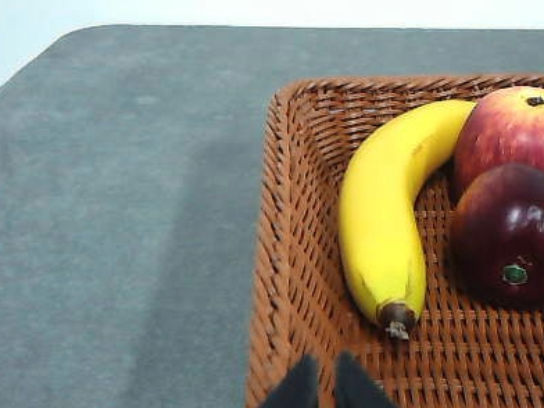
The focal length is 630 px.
Looking through the camera, point x=465, y=121 is about 0.342 m away.
When point x=221, y=297 and point x=95, y=161 are compared by distance to the camera, the closer is point x=221, y=297.
Point x=240, y=257 is at a depth of 0.347 m.
Taking depth into account, point x=433, y=257 and point x=6, y=70 are 0.599 m apart.
The vector from point x=95, y=161 to point x=297, y=175 has a length of 0.190 m.
distance from point x=465, y=121 to point x=240, y=257 is roughly 0.145 m
For point x=433, y=257 versus point x=6, y=70, the deeper object is point x=6, y=70.
